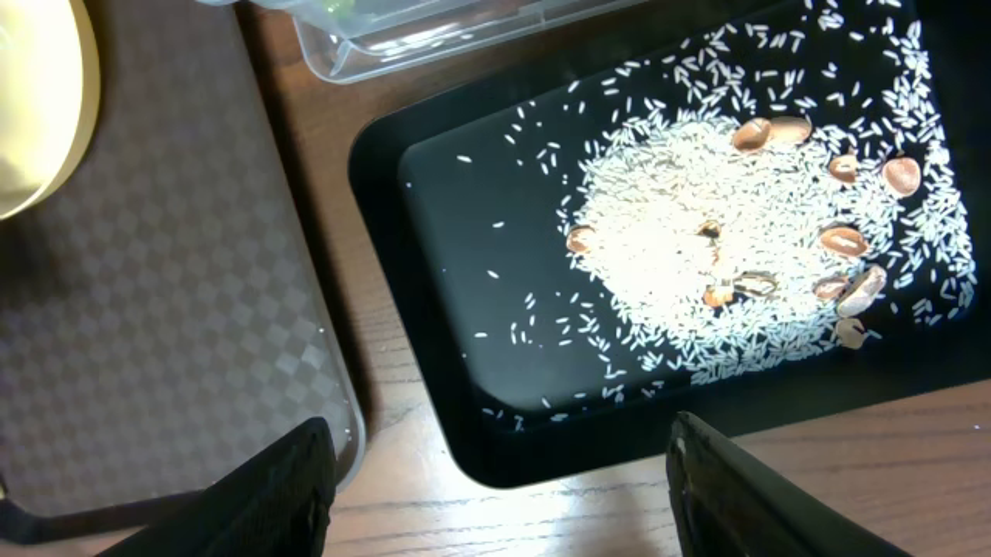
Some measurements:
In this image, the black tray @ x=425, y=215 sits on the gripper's left.
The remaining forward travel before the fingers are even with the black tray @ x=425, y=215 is 183 millimetres.
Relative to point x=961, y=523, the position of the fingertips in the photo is higher.
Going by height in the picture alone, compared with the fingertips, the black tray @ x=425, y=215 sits higher.
